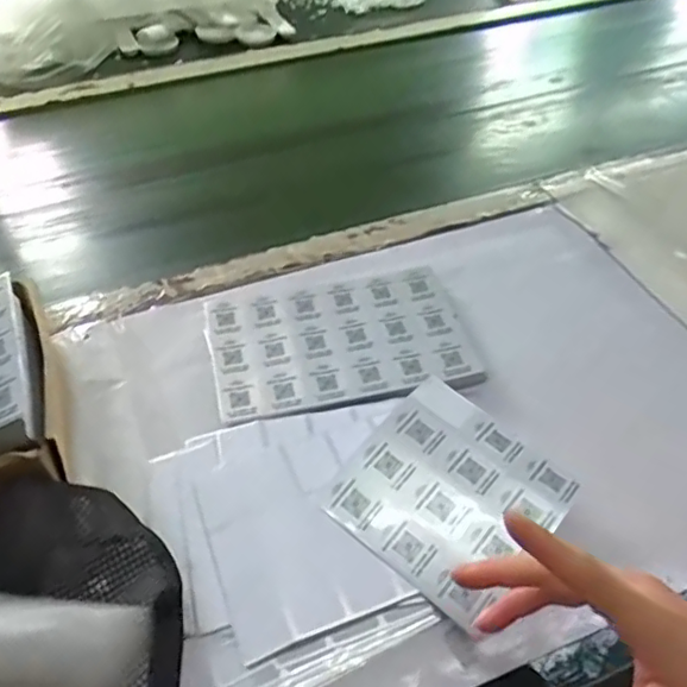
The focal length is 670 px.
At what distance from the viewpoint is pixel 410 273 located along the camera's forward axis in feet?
1.947

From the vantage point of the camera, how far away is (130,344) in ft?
1.852

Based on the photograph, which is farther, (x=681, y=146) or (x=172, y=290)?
(x=681, y=146)

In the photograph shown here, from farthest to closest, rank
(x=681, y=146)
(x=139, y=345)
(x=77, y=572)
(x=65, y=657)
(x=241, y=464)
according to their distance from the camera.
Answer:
(x=681, y=146), (x=139, y=345), (x=241, y=464), (x=77, y=572), (x=65, y=657)

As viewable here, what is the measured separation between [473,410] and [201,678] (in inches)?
9.67

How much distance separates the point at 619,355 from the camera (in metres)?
0.595

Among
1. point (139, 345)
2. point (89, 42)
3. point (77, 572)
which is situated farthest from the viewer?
point (89, 42)

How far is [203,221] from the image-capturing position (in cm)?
97.6

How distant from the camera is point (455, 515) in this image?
433 mm

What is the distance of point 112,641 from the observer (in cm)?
24.7

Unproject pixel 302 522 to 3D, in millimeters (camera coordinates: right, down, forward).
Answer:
(-27, 117, 442)

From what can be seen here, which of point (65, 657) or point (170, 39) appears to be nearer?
point (65, 657)

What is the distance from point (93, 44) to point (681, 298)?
80.6 cm

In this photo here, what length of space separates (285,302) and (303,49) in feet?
1.624

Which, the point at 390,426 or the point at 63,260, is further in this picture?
the point at 63,260

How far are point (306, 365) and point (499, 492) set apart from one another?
17.7 centimetres

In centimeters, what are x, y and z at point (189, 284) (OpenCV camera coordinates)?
(-14.0, -5.4, 61.5)

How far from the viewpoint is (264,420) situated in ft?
1.620

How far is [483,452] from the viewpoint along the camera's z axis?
1.510ft

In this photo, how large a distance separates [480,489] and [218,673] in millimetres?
196

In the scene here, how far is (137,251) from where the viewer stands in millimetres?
995

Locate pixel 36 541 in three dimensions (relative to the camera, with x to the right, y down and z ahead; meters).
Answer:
(-0.178, 0.115, 0.390)

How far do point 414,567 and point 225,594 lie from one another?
0.118 m
